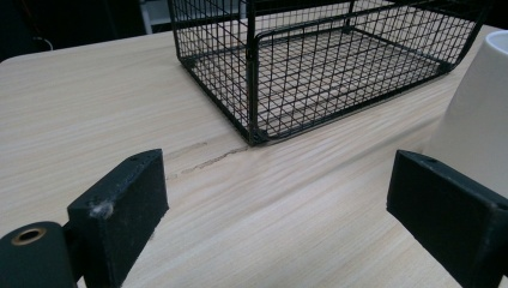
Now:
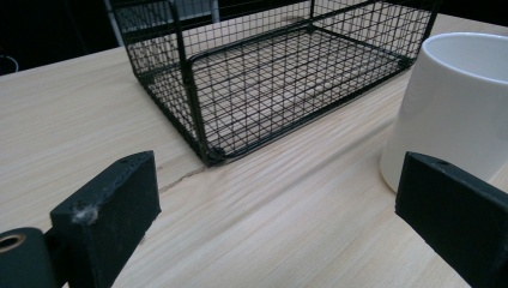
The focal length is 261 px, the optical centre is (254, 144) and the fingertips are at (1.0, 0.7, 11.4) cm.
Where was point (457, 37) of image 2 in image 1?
out of view
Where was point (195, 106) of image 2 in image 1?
[253, 82]
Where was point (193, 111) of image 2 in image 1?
[250, 87]
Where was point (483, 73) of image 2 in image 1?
out of view
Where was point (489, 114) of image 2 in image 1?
out of view
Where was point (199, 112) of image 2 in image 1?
[256, 88]
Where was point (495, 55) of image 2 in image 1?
out of view
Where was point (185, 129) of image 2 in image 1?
[228, 110]
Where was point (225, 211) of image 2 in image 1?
[268, 188]
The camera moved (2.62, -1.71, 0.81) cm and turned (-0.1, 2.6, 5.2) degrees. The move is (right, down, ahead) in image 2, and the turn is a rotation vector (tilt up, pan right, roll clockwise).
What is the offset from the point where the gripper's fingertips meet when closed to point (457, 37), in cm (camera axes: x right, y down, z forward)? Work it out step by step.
In image 1: out of view, so can't triangulate
Depth ≈ 16.7 cm
Right of the camera = (x - centre x) × depth / focal length = (457 - 254) × 16.7 / 261 = 13.0 cm
Down from the camera = (y - centre y) × depth / focal length = (37 - 144) × 16.7 / 261 = -6.8 cm
From the fingertips = (right, down, depth) - fingertips = (13.0, -6.8, 16.7) - (1.0, 0.7, 11.4) = (12.0, -7.5, 5.3) cm
If I closed now, would that point be between the fingertips? no
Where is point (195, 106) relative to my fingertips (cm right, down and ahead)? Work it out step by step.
In image 1: (253, 82)
Lens distortion: small
With the camera's turn undone = (253, 82) rotated by (0.1, -2.6, -5.2) degrees = (236, 82)
Parallax in x = 236 - 195 = 41 px
Pixels from centre = 236 - 254 = -18 px
Depth = (focal length × move right - pixels from centre × move ahead) / parallax = (261 × 2.62 - (-18) × 0.81) / 41 = (683.82 - (-14.58)) / 41 = 698.4 / 41 = 17.0 cm
Right of the camera = (x - centre x) × depth / focal length = (195 - 254) × 17.0 / 261 = -3.8 cm
Down from the camera = (y - centre y) × depth / focal length = (106 - 144) × 17.0 / 261 = -2.5 cm
From the fingertips = (right, down, depth) - fingertips = (-3.8, -2.5, 17.0) - (1.0, 0.7, 11.4) = (-4.8, -3.2, 5.6) cm
If I closed now, would that point be between the fingertips? no
